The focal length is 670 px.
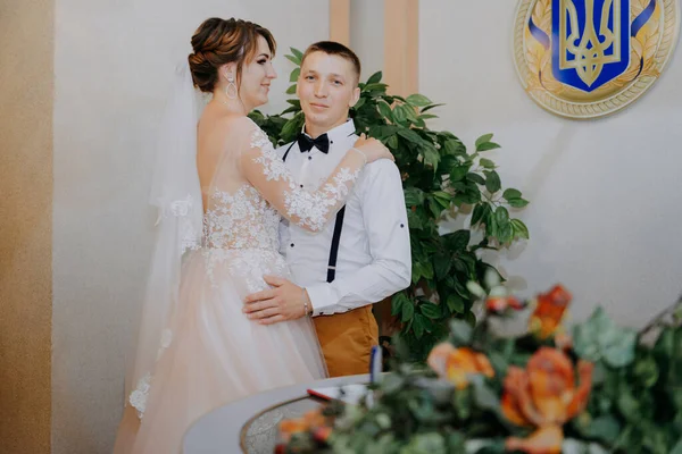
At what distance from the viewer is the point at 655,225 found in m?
2.69

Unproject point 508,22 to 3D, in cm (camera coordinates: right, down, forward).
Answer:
(80, -98, 321)

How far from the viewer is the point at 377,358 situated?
38.9 inches

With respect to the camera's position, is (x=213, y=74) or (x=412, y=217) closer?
(x=213, y=74)

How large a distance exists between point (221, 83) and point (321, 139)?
0.39m

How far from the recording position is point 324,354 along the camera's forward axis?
91.0 inches

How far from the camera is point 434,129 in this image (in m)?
3.53

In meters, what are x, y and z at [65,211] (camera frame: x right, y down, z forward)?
(-1.16, -0.06, 2.84)

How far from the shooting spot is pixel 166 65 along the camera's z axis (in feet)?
10.1

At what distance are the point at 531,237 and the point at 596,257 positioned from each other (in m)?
0.32

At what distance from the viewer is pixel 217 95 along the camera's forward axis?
7.35 ft

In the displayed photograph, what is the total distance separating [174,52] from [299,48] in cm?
76

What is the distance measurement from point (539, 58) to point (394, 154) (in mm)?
831

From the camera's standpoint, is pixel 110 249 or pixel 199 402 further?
pixel 110 249

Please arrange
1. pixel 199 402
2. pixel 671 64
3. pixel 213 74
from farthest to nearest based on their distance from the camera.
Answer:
1. pixel 671 64
2. pixel 213 74
3. pixel 199 402

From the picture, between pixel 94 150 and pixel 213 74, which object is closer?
pixel 213 74

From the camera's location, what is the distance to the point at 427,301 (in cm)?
291

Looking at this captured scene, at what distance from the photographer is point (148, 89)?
3.02 meters

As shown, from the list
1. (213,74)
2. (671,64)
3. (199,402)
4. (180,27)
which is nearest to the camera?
(199,402)

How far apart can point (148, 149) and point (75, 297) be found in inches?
28.4

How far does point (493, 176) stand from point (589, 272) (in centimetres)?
58

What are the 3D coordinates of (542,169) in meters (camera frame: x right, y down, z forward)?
(0.91, -0.26, 3.05)

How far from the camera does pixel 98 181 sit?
9.57 ft
